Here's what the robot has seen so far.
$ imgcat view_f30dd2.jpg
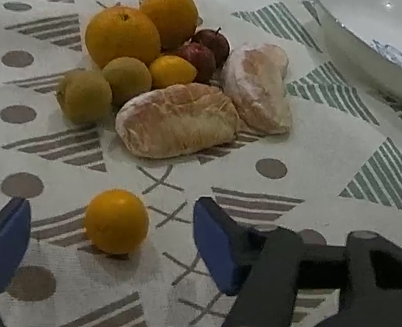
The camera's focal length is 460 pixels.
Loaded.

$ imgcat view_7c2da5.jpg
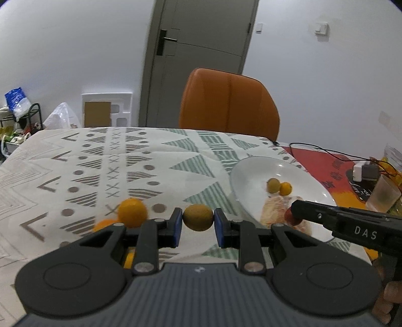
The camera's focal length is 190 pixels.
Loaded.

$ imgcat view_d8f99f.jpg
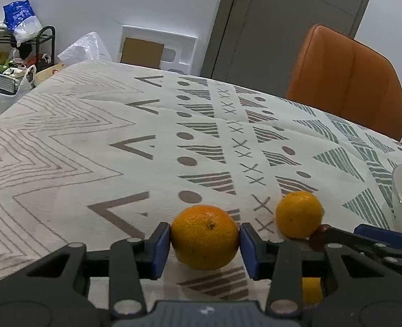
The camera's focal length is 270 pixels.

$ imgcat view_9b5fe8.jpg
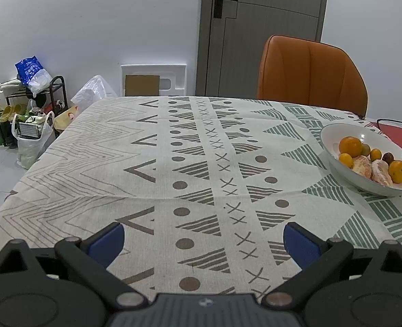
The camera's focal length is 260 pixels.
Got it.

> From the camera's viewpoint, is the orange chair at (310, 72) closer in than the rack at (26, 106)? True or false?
True.
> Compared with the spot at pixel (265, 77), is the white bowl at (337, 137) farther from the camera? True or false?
False.
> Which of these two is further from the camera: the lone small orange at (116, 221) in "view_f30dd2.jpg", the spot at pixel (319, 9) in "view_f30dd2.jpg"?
spot at pixel (319, 9) in "view_f30dd2.jpg"
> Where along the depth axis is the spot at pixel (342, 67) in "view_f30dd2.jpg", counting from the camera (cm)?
34.4
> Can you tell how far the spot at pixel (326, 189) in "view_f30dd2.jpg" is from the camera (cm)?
23.8
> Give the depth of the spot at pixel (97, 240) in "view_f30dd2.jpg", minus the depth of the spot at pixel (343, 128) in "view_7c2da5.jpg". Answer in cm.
-54.8
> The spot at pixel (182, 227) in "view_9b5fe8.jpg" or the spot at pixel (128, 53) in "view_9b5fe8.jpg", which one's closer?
spot at pixel (182, 227) in "view_9b5fe8.jpg"
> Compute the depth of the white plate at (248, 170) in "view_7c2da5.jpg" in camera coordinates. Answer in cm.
32.3
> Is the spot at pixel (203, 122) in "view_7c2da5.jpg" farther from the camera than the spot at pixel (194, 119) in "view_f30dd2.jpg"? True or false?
True.
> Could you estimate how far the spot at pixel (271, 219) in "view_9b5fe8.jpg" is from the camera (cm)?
28.3
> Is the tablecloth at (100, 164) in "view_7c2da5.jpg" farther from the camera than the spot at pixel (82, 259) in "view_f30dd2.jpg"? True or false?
True.
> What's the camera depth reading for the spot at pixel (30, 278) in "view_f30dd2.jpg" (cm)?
15.5
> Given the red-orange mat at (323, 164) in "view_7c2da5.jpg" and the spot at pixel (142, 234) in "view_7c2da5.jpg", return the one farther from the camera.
red-orange mat at (323, 164) in "view_7c2da5.jpg"
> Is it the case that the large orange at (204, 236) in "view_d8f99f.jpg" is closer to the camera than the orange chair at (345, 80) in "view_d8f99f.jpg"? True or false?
True.
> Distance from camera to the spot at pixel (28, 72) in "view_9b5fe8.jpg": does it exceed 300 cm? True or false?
False.
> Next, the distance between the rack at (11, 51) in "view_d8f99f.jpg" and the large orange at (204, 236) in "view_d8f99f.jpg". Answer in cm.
185.0
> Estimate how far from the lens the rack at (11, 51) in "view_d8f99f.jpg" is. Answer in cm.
129.1
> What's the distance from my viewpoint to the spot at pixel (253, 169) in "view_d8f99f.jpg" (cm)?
25.9
